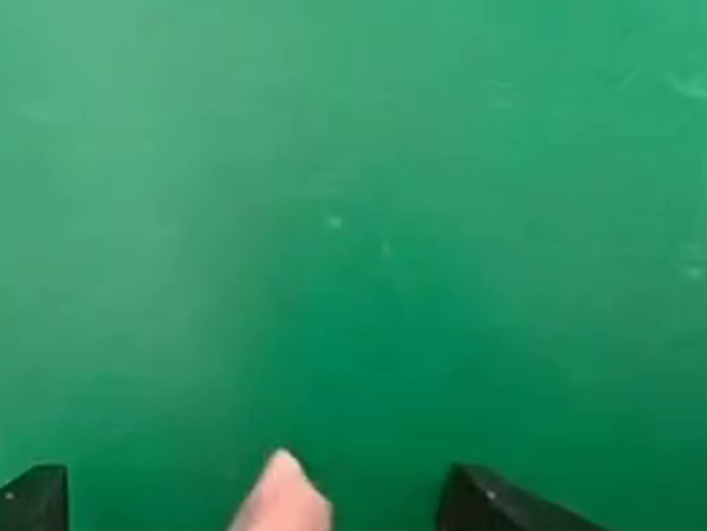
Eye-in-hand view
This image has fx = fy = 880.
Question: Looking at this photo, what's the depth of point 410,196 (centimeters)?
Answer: 11.4

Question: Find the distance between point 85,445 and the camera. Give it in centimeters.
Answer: 11.2

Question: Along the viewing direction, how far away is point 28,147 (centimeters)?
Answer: 11.3

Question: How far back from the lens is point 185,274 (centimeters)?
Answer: 11.3

